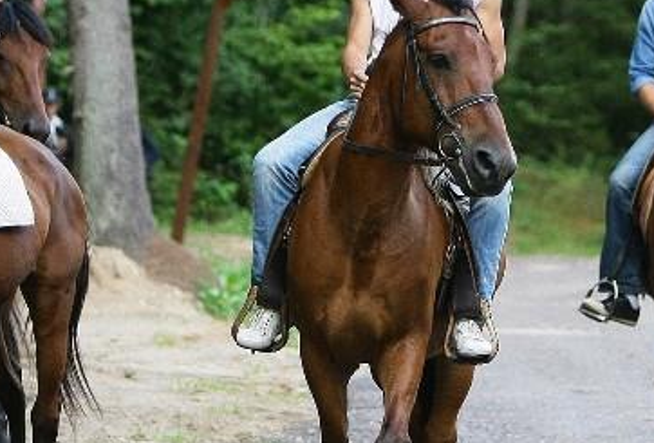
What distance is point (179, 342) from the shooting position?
1357 inches

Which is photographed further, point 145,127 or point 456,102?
point 145,127

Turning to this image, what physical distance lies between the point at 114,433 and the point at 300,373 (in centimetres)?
761

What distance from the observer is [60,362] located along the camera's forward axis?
64.5 feet

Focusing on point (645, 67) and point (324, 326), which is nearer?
point (324, 326)

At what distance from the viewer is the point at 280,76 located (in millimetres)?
64224

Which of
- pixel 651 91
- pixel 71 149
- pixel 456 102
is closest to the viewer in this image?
pixel 456 102

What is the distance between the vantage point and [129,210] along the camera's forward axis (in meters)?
42.9

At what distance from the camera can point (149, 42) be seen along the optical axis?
6013 cm

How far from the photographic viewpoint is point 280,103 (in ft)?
209

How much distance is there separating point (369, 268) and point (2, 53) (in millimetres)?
7723

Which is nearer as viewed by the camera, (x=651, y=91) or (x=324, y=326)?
(x=324, y=326)

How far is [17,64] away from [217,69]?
39.1 m

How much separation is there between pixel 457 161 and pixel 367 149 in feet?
3.37

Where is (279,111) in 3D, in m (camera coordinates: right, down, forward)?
(-0.74, -1.71, 63.80)

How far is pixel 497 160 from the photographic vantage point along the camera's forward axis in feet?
46.5

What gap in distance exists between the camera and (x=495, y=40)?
52.9 ft

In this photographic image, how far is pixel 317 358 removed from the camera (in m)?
15.9

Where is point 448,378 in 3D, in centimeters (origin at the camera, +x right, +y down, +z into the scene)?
(50, 64, 1684)

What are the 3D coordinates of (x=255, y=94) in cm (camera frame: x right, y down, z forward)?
(-110, -195, 6350)

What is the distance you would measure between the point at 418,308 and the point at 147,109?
4497 cm

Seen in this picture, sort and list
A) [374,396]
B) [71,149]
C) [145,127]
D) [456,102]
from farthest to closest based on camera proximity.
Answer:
1. [145,127]
2. [71,149]
3. [374,396]
4. [456,102]

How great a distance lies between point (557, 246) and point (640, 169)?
55855 millimetres
